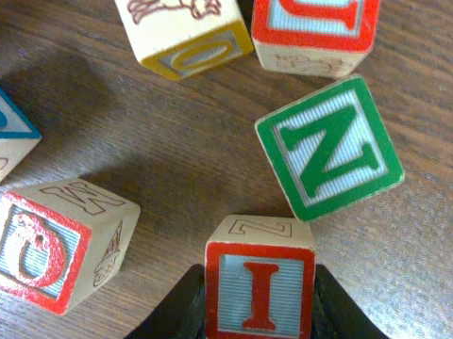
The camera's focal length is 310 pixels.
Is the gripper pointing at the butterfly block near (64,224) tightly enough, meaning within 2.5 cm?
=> No.
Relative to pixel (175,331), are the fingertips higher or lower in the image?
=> Higher.
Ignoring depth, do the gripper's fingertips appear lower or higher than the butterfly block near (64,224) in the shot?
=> Lower.
